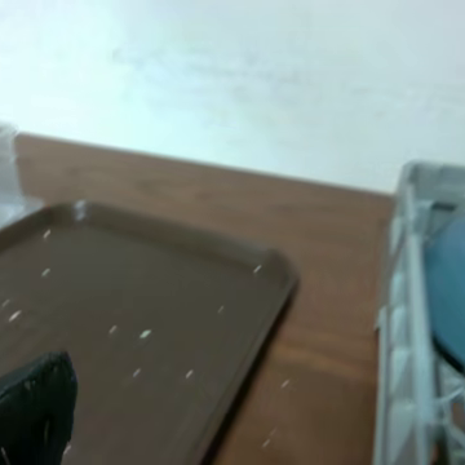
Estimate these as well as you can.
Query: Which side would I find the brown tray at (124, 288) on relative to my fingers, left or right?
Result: For the brown tray at (124, 288), it's left.
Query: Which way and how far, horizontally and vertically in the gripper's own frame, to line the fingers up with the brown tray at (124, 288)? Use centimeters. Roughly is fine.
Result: The gripper should go 14 centimeters left and 13 centimeters down.
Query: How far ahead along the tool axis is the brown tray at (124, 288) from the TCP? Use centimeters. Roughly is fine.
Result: 25 centimeters.
